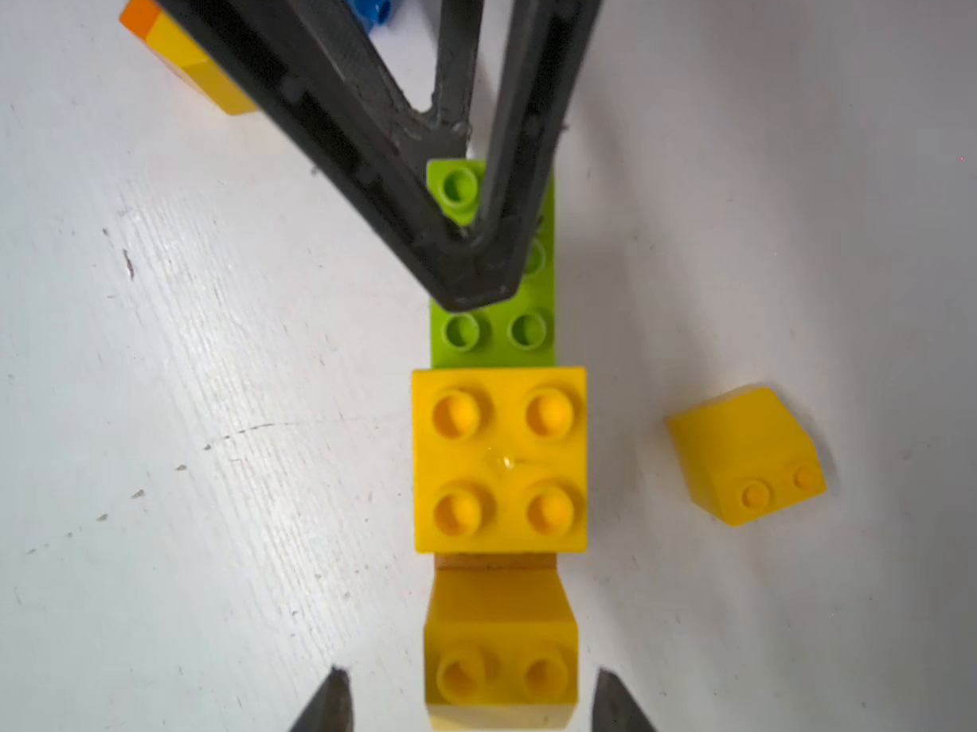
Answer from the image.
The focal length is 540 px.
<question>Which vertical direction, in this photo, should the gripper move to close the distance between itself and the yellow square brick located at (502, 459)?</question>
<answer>up</answer>
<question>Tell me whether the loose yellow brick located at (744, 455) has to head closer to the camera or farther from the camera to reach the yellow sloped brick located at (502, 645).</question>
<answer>closer</answer>
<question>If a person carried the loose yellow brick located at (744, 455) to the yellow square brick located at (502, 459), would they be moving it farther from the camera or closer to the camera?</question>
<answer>closer</answer>
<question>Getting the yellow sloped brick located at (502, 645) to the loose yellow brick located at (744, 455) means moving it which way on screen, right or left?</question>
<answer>right</answer>
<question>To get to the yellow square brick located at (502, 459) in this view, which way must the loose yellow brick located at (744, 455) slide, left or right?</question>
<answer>left</answer>
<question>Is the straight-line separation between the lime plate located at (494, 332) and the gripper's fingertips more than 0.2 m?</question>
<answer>Nope.</answer>
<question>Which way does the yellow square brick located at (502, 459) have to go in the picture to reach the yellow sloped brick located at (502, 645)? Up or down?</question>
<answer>down</answer>
